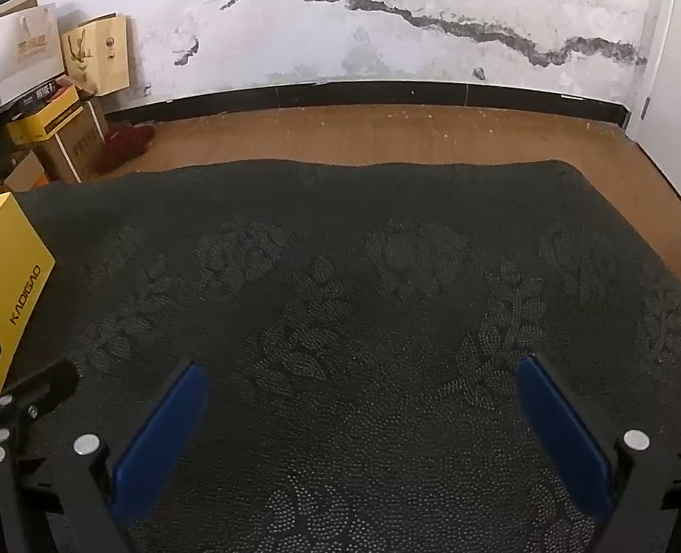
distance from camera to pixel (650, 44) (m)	0.97
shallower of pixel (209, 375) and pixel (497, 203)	pixel (209, 375)
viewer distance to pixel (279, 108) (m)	1.52
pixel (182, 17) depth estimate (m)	1.19
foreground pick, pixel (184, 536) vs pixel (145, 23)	pixel (184, 536)
